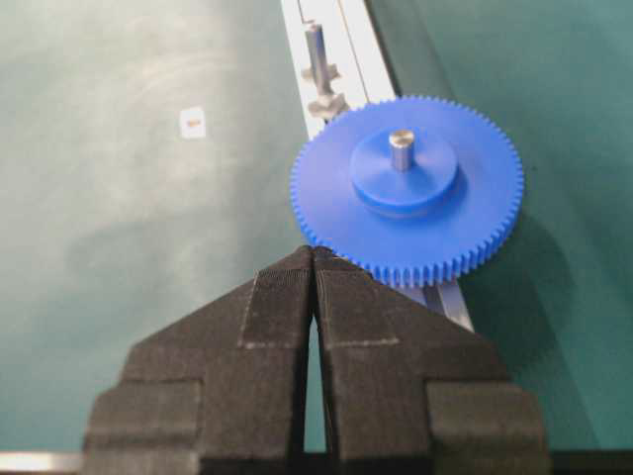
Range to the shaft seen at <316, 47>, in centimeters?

39 cm or so.

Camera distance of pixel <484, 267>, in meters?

I'd estimate 0.36 m.

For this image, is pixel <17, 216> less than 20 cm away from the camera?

no

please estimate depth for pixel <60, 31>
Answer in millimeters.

550 mm.

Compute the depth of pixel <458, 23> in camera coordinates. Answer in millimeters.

481 mm from the camera.

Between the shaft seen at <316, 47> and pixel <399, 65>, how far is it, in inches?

They're about 4 in apart.

